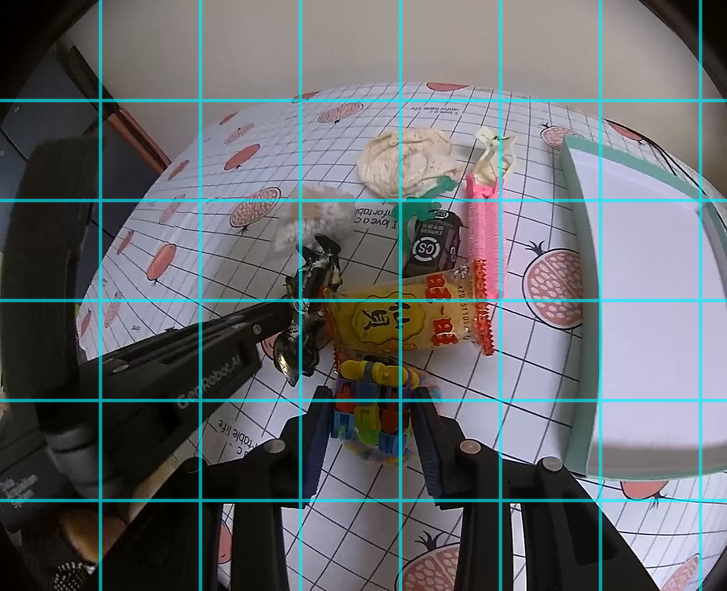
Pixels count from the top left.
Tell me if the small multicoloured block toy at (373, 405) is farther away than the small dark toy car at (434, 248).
no
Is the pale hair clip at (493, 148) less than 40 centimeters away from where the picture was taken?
yes
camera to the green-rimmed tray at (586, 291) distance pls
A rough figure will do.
around 15 centimeters
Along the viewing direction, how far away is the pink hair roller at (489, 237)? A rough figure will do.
around 17 centimeters
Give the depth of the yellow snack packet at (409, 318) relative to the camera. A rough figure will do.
around 15 centimeters
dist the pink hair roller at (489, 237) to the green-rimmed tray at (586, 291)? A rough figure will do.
around 8 centimeters
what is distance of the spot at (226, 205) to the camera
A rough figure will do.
around 32 centimeters
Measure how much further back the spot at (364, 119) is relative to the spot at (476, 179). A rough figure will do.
around 13 centimeters
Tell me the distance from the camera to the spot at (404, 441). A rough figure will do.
around 11 centimeters
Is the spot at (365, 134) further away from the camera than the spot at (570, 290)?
yes
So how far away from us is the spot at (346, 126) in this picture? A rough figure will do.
around 32 centimeters
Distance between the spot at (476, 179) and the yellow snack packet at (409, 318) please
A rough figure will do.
around 13 centimeters
